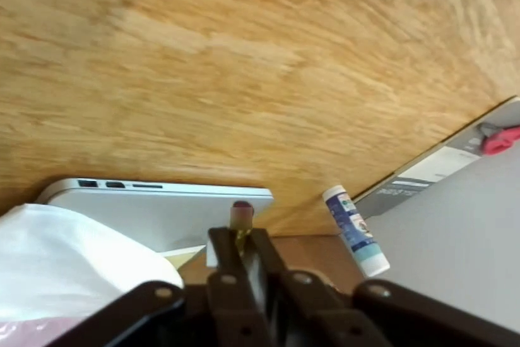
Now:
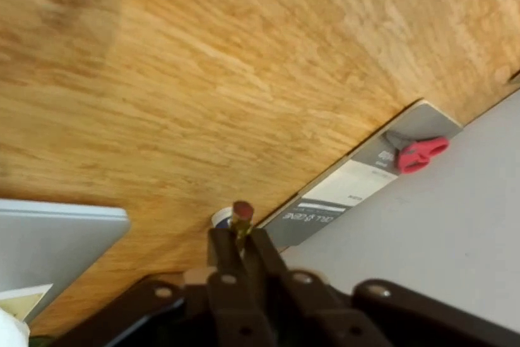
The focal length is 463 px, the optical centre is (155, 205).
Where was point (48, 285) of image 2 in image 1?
[202, 246]
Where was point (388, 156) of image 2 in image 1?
[476, 141]
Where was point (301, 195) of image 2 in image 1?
[397, 174]
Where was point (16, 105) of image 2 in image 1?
[237, 125]
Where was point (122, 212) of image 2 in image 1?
[268, 191]
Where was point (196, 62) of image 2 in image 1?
[357, 89]
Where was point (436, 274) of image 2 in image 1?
[510, 243]
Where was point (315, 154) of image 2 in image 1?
[417, 143]
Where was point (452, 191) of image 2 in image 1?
out of view
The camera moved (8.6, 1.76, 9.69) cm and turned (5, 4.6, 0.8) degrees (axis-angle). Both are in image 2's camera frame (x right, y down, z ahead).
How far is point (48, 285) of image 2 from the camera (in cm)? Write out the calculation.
Match in image 1: (202, 246)
Lens distortion: small
Without the rotation = (202, 246) rotated by (-5, -4.6, -0.8) degrees = (166, 286)
Parallax in x = 166 - 48 = 118 px
Pixels from centre = 166 - 155 = 11 px
Depth = (focal length * move right - pixels from centre * move ahead) / parallax = (463 * 8.6 - 11 * 9.69) / 118 = (3981.8 - 106.59) / 118 = 3875.21 / 118 = 32.8 cm
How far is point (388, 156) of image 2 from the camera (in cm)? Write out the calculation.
Match in image 1: (476, 141)
Lens distortion: small
Without the rotation = (476, 141) rotated by (-5, -4.6, -0.8) degrees = (421, 180)
Parallax in x = 421 - 388 = 33 px
Pixels from centre = 421 - 155 = 266 px
Depth = (focal length * move right - pixels from centre * move ahead) / parallax = (463 * 8.6 - 266 * 9.69) / 33 = (3981.8 - 2577.54) / 33 = 1404.26 / 33 = 42.6 cm
